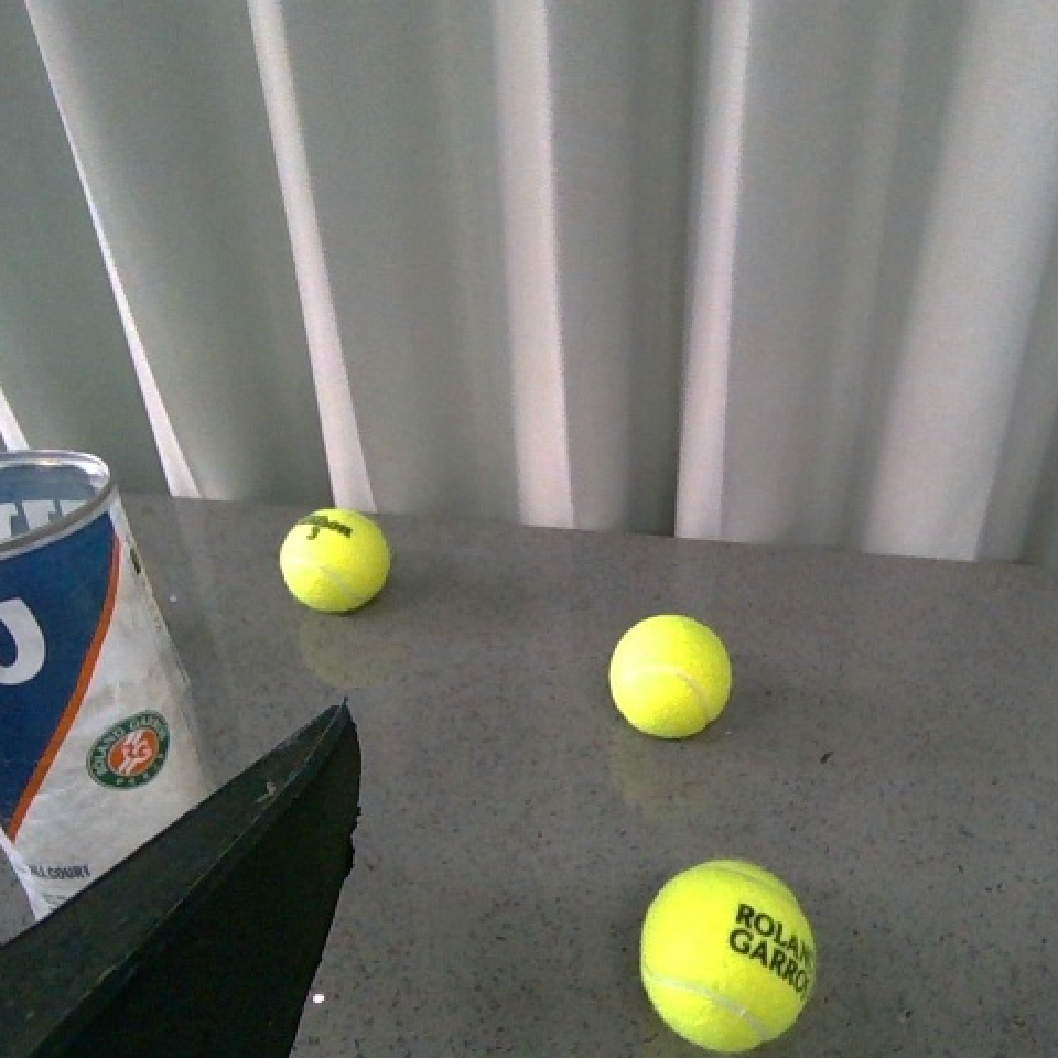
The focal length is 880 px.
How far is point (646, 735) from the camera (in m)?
0.491
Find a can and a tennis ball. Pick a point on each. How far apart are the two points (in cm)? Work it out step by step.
Can: pixel (62, 706), depth: about 26.8 cm
Tennis ball: pixel (724, 942), depth: about 30.9 cm
Difference across the image: about 22.6 cm
Depth difference = 30.9 - 26.8 = 4.1 cm
Straight-line distance = sqrt(difference across the image^2 + depth difference^2) = sqrt(22.6^2 + 4.1^2) = 23.0 cm
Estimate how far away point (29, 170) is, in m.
0.611
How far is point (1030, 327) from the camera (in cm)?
58.7
